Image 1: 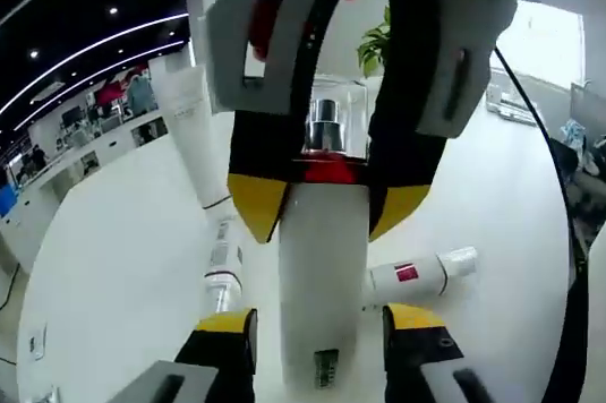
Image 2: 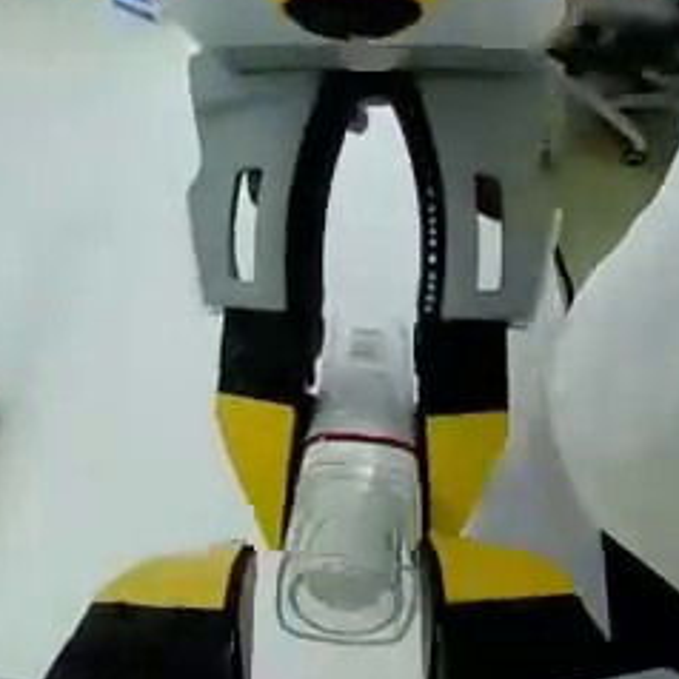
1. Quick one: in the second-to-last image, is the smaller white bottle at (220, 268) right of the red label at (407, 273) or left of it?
left
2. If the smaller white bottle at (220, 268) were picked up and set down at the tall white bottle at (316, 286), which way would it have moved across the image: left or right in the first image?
right
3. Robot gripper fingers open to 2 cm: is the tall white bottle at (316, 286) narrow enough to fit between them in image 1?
no
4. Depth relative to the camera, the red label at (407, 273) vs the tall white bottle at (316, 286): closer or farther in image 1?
farther
